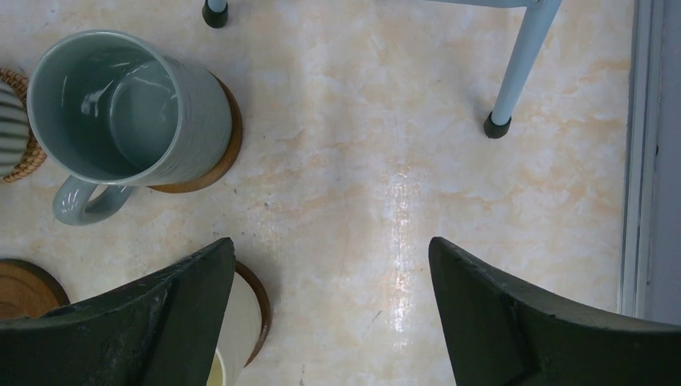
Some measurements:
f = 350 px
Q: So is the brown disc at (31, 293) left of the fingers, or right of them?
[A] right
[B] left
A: [B] left
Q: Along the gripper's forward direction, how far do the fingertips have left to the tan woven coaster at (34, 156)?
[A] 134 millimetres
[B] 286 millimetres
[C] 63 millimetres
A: [A] 134 millimetres
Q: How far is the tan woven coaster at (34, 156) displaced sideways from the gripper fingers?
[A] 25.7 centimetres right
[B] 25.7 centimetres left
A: [B] 25.7 centimetres left
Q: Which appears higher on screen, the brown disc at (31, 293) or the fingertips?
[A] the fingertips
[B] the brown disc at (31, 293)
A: [A] the fingertips
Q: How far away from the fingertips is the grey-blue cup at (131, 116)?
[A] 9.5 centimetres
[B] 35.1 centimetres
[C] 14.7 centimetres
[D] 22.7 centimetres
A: [D] 22.7 centimetres
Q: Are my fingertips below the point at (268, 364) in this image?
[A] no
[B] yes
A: [A] no
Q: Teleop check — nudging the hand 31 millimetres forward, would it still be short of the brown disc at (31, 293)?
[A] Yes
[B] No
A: [A] Yes
